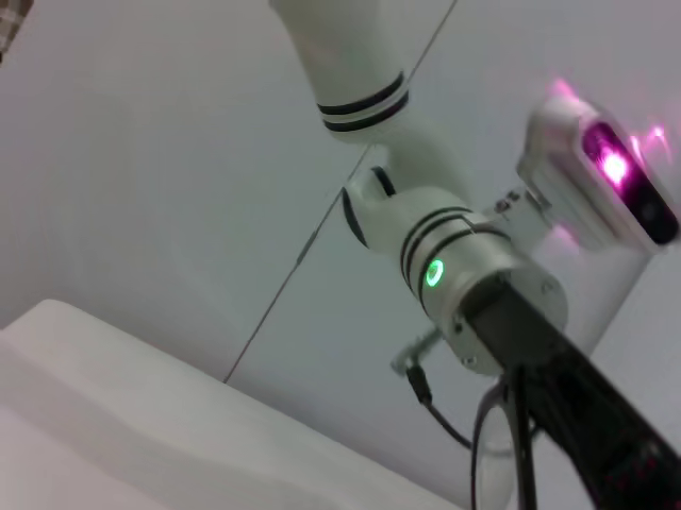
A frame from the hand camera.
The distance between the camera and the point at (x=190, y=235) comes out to 71 cm.
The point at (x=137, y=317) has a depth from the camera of 72 cm.
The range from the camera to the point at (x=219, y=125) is 70 cm.
